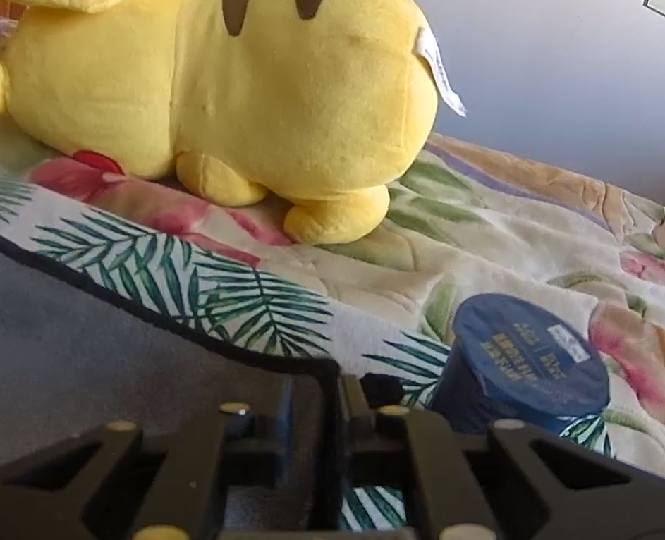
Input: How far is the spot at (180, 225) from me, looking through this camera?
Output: The z-distance from the camera to the spot at (180, 225) is 347 millimetres.
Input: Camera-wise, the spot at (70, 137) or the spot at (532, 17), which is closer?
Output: When the spot at (70, 137) and the spot at (532, 17) are compared by distance to the camera, the closer is the spot at (70, 137).
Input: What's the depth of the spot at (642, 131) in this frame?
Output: The z-distance from the camera to the spot at (642, 131) is 1174 millimetres.
